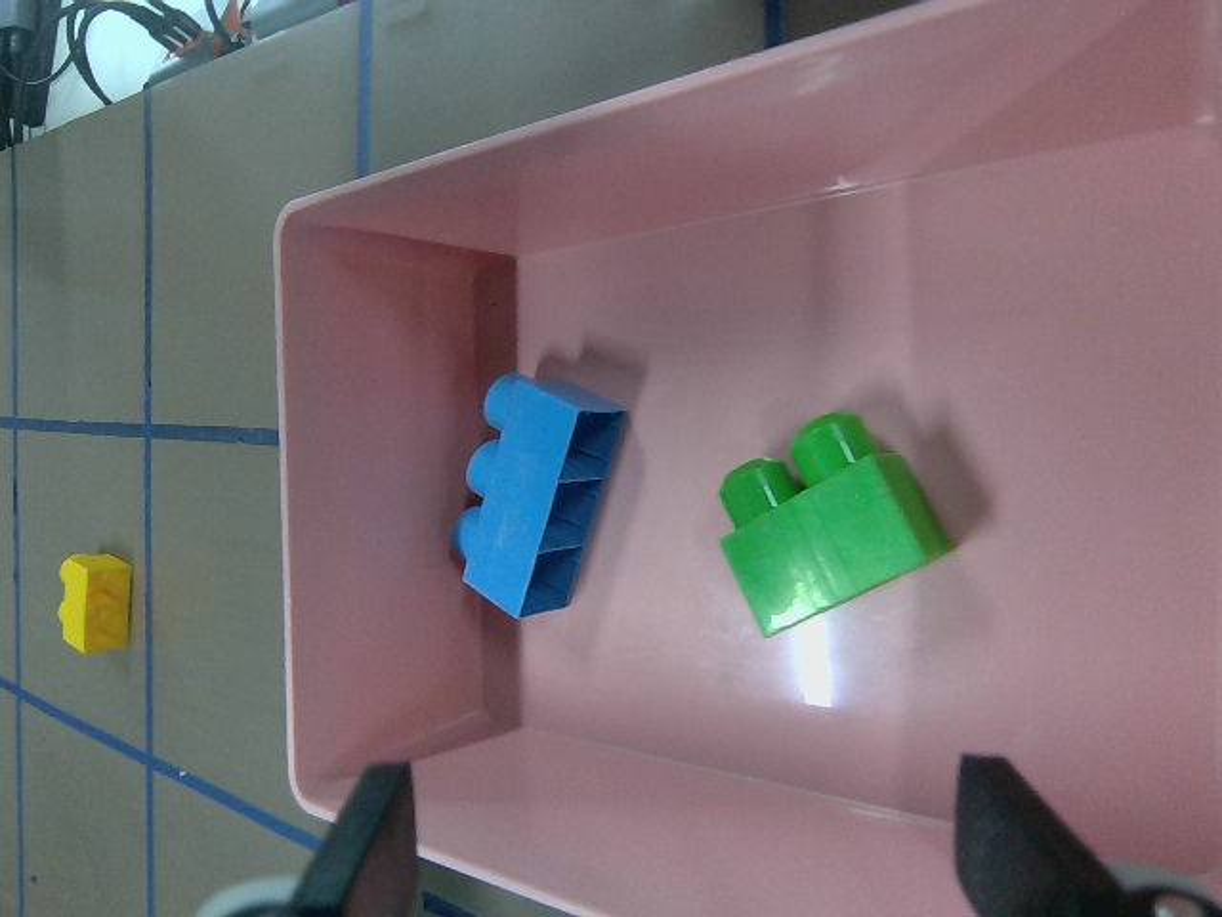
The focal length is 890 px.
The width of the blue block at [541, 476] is 0.060 m.
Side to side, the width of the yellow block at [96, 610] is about 0.046 m.
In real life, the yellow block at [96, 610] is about 0.070 m long.
